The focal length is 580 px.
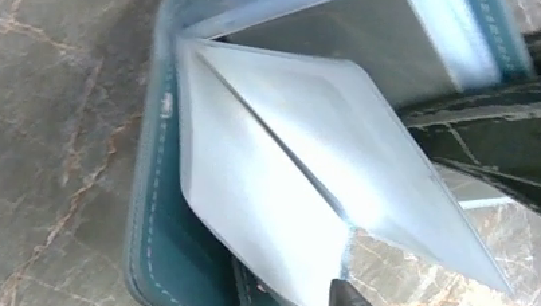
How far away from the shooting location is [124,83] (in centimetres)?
16.6

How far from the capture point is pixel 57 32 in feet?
0.514

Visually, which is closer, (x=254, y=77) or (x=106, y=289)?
(x=254, y=77)

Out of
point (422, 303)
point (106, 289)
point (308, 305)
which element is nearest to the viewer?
point (308, 305)

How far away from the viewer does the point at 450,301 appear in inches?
9.36

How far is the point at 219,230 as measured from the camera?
111 millimetres

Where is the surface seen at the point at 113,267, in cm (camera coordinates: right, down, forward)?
(-4.7, 3.5, 17.2)

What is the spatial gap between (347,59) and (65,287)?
0.104 metres

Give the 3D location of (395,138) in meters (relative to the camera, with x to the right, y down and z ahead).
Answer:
(0.027, -0.003, 0.125)

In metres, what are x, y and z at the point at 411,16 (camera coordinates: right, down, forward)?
(0.028, -0.027, 0.121)

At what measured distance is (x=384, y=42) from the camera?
129mm

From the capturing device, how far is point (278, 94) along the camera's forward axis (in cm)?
12.4

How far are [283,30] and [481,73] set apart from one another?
45 millimetres

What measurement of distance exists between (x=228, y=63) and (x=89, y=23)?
0.183 feet

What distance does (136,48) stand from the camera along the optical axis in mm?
166

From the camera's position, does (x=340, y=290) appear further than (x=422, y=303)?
No

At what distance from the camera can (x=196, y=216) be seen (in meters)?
0.116

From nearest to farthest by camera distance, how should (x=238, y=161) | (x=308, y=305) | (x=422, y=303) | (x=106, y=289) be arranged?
(x=238, y=161) < (x=308, y=305) < (x=106, y=289) < (x=422, y=303)

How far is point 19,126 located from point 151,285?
7.7 cm

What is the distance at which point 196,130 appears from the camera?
0.370 ft

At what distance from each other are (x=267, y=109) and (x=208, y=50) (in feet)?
0.059

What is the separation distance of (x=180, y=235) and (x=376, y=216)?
0.051m
